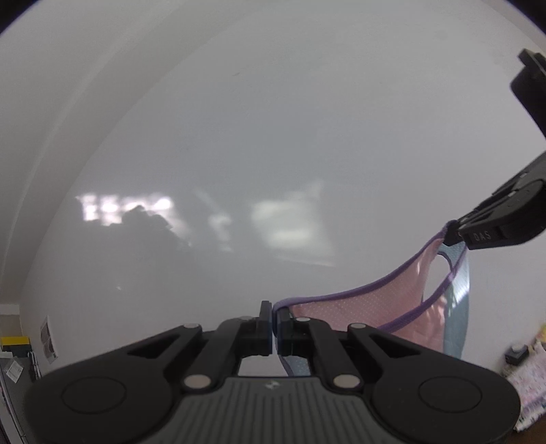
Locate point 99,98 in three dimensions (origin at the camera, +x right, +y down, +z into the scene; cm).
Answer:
(-89.5, -76.5, 90.3)

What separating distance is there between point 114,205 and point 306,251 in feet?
3.026

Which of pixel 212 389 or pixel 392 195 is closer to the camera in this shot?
pixel 212 389

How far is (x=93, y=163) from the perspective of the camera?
3.807 feet

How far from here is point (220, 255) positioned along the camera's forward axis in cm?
76.1

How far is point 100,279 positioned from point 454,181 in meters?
1.440

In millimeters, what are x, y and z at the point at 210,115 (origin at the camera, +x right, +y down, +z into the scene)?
(-232, -489, 832)

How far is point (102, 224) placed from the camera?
104.2cm

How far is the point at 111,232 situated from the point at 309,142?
0.940 metres

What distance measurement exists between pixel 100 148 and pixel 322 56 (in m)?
1.265

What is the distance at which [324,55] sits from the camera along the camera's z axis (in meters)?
0.685

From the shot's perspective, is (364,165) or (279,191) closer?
(364,165)

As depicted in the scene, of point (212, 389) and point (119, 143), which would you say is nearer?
point (212, 389)

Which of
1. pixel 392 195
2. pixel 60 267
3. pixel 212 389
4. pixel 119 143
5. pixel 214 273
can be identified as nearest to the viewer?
pixel 212 389

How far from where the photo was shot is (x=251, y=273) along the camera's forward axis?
71.8 cm

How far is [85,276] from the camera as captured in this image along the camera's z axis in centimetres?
107.9

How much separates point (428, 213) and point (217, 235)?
2.002 feet

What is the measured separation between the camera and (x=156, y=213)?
88.5 cm

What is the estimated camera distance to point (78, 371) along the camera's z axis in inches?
2.04

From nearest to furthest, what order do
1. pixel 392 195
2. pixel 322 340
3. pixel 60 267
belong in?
pixel 322 340, pixel 392 195, pixel 60 267

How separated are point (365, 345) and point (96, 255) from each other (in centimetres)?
133.2

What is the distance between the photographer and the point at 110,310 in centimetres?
96.6

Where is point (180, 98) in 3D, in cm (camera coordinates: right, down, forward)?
(-40.2, -64.8, 91.4)
